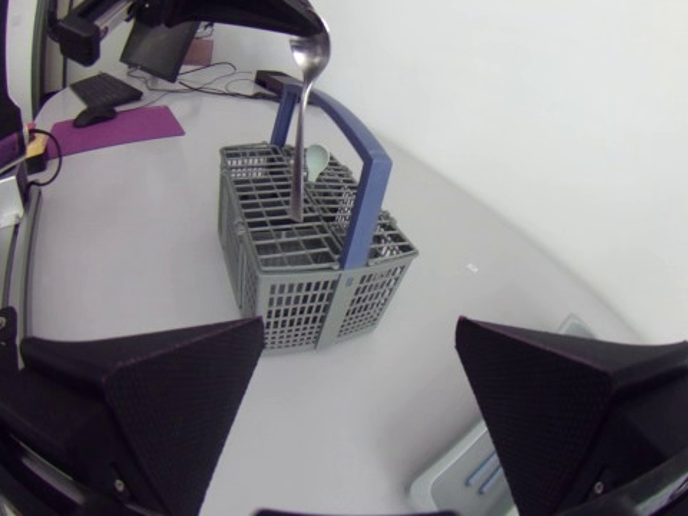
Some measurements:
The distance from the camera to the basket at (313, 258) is 26 centimetres.
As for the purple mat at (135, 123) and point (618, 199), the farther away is the purple mat at (135, 123).
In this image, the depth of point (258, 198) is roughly 31 centimetres.
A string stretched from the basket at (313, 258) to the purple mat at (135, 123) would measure 68 centimetres.
